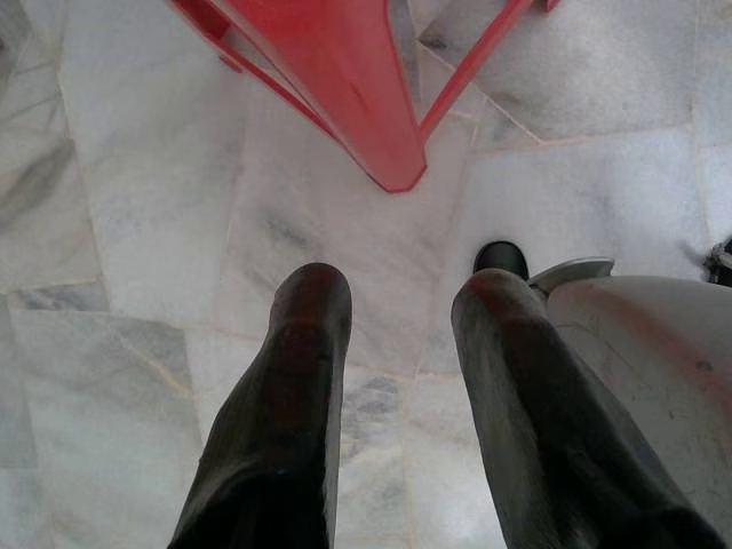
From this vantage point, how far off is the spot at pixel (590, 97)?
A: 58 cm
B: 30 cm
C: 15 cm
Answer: A
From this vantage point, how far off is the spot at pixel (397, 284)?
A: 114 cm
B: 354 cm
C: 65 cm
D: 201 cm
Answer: C
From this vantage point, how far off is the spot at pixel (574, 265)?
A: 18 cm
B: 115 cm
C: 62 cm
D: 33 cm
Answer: D
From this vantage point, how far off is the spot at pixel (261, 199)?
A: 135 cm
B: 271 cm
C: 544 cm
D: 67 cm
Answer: D
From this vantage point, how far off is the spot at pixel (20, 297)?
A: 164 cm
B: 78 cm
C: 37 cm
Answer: B
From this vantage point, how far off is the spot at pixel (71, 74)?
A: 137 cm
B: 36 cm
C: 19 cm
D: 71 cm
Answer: D
